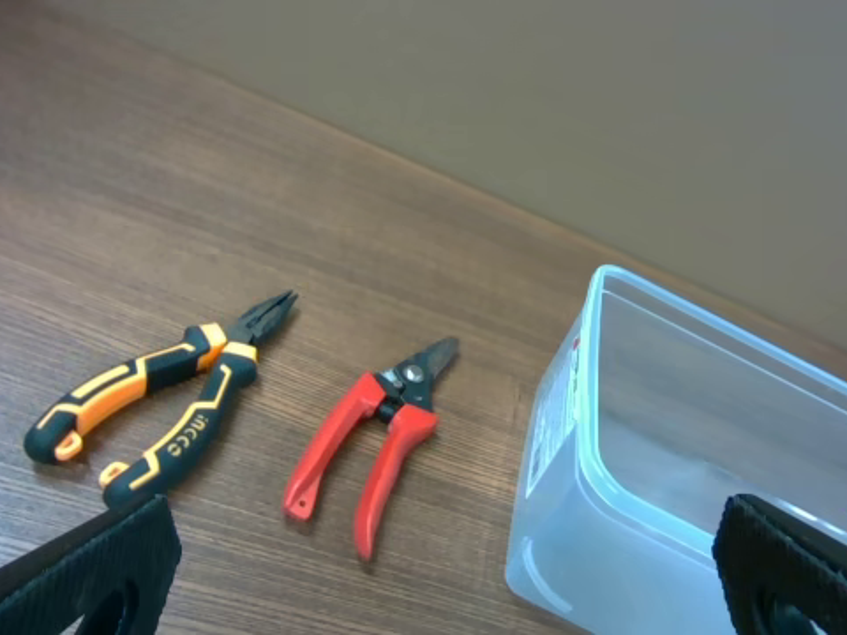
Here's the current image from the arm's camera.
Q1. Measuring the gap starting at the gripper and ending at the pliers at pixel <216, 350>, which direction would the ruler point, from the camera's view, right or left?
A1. left

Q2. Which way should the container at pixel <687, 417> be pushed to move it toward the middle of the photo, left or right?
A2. left

